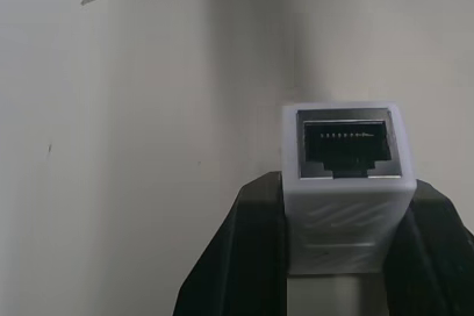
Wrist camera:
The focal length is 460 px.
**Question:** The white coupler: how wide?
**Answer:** 0.8 inches

